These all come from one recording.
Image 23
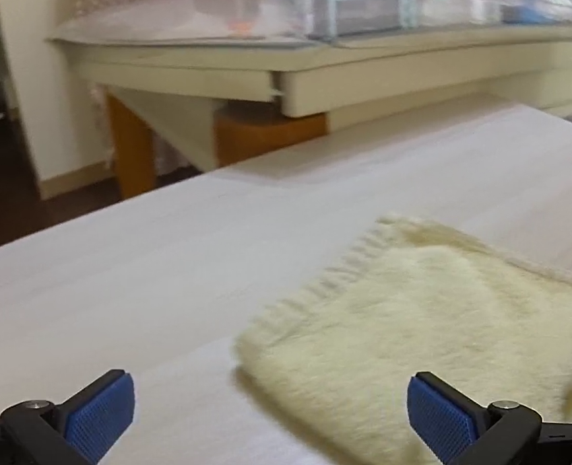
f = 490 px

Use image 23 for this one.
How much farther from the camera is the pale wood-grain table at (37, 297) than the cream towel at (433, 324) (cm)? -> The distance from the camera to the pale wood-grain table at (37, 297) minus the distance to the cream towel at (433, 324) comes out to 5.8 cm.
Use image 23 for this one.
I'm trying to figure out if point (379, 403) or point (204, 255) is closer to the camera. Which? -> Comparing how far point (379, 403) and point (204, 255) are from the camera, the nearer is point (379, 403).
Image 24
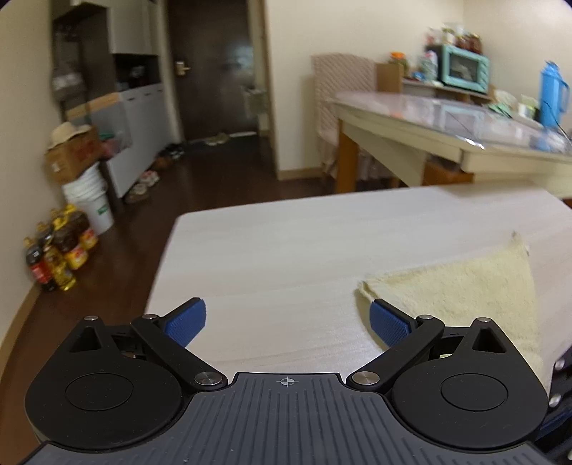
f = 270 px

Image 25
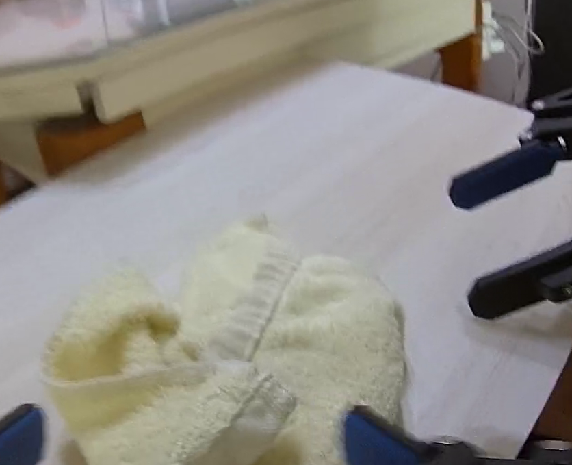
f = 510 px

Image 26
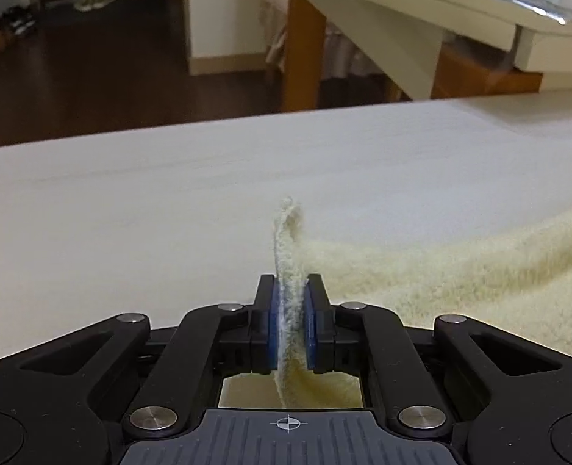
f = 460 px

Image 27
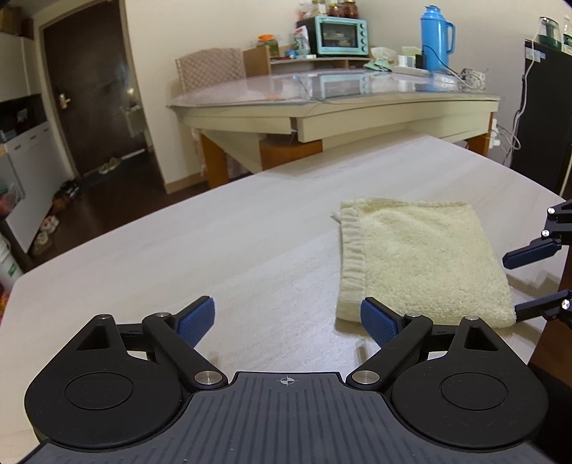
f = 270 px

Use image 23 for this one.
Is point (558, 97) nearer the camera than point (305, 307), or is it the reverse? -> Of point (558, 97) and point (305, 307), nearest the camera position is point (305, 307).
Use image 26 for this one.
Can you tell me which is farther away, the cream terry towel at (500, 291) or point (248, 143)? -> For the cream terry towel at (500, 291) versus point (248, 143), the deeper object is point (248, 143).
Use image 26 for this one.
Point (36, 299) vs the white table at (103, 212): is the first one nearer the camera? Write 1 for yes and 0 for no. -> 1
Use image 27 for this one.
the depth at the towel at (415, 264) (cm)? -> The depth of the towel at (415, 264) is 19.2 cm.
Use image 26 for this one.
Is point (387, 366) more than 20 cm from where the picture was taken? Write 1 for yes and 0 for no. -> 0
